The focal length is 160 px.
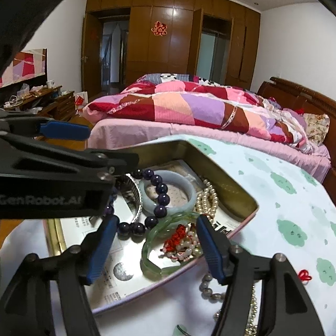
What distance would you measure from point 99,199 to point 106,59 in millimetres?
4624

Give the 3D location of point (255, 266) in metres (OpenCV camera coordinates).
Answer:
(0.048, 0.051, 0.065)

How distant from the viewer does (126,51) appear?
2453 mm

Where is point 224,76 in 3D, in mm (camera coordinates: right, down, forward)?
(1178, -1861, 2765)

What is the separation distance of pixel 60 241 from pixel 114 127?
28.09 inches

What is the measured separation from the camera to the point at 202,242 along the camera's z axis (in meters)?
0.100

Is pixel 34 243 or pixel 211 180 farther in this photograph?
pixel 211 180

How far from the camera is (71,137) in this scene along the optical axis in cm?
14.3

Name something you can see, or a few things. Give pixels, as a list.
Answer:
- green bangle (157, 260)

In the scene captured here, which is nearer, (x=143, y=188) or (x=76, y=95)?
(x=143, y=188)

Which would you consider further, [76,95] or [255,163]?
[76,95]

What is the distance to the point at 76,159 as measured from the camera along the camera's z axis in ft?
0.237

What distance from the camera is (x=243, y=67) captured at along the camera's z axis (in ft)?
8.637

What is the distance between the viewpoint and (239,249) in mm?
75

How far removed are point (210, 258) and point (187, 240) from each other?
6.4cm

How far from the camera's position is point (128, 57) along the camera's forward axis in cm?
252.9

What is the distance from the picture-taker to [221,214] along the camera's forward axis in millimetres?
191

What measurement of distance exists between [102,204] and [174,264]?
0.103 m
